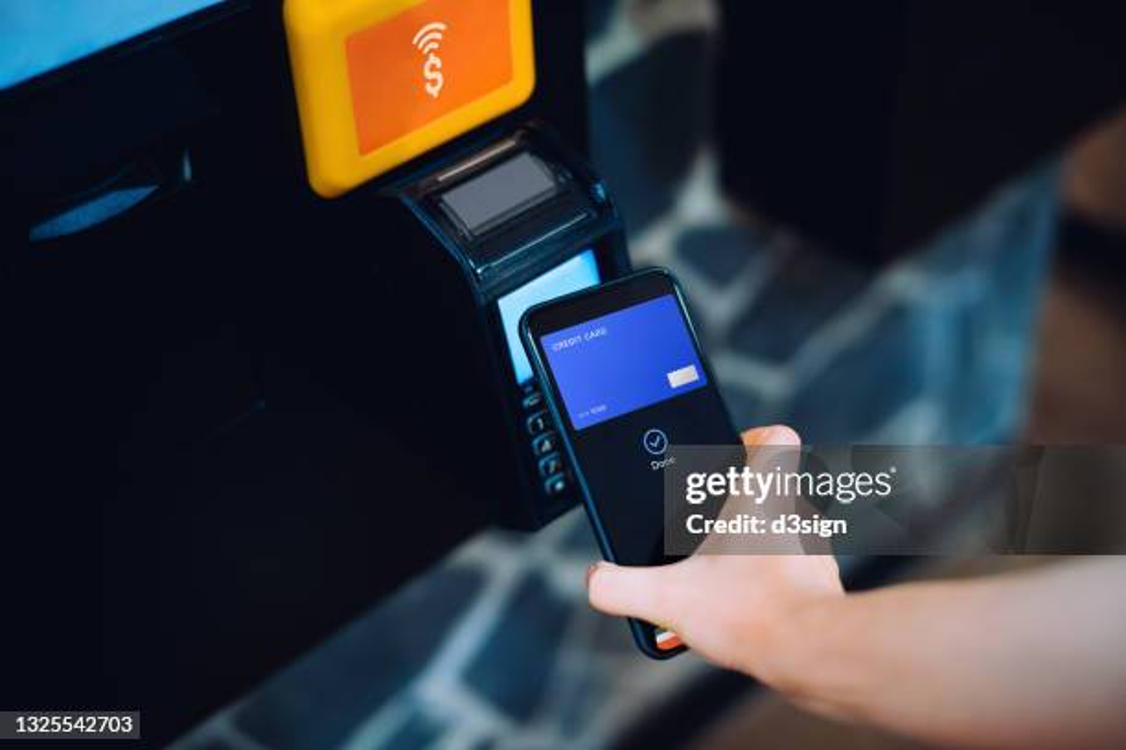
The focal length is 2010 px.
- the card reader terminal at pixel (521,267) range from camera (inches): 29.1
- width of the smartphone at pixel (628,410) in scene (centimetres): 6.4
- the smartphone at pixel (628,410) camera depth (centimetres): 77.9
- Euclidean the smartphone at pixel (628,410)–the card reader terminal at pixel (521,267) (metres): 0.078
